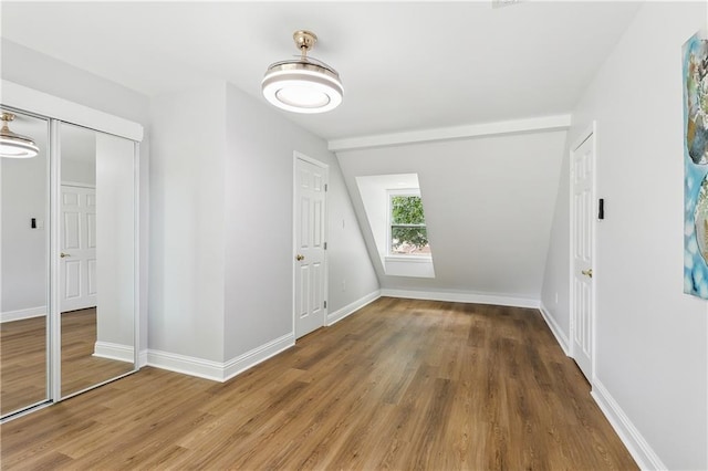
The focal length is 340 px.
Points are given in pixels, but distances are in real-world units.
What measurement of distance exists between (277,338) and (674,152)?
10.8 feet

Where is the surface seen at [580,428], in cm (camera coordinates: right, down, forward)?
(141, 120, 211)

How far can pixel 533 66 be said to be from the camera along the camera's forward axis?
254 cm

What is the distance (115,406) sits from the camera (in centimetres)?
237

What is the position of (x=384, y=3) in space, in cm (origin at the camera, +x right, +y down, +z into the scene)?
(17, -126, 185)

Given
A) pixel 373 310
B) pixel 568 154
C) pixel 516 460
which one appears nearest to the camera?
pixel 516 460

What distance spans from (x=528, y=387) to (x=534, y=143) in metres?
2.58

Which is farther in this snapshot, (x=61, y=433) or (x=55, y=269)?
(x=55, y=269)

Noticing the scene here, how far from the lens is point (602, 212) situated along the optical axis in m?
2.42

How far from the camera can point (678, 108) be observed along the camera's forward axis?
1516mm

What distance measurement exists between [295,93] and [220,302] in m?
1.77

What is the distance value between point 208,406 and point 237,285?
954 mm

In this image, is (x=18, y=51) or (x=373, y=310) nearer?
(x=18, y=51)

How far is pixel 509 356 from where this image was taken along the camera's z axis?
342 cm

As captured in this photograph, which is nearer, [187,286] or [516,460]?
[516,460]

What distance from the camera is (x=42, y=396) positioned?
2.38 meters

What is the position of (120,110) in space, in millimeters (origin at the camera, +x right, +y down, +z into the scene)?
(-1994, -1070, 2889)

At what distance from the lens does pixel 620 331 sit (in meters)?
2.12

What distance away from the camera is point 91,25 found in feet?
6.84

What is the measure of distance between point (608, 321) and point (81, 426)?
138 inches

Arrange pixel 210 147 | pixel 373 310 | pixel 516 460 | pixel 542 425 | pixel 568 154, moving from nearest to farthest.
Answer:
pixel 516 460 → pixel 542 425 → pixel 210 147 → pixel 568 154 → pixel 373 310

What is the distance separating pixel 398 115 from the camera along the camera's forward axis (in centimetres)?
357

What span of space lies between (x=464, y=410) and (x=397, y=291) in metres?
4.18
